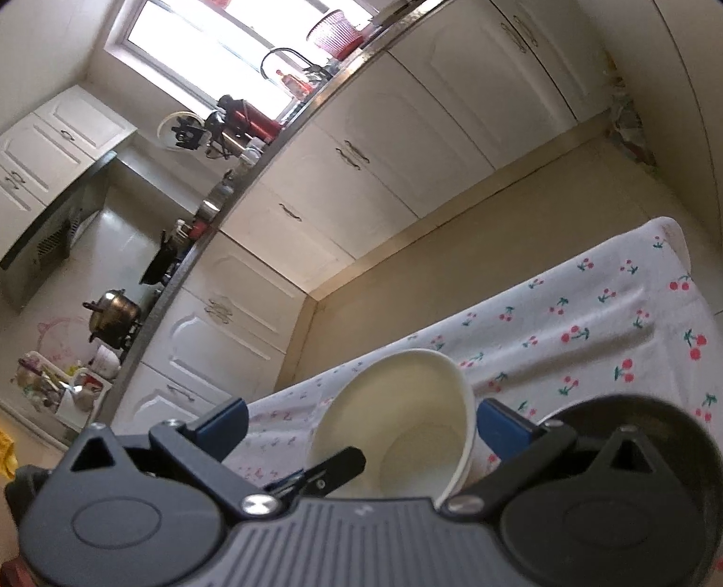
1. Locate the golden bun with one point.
Not in frame.
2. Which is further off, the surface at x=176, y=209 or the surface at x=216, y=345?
The surface at x=176, y=209.
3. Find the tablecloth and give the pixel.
x=601, y=329
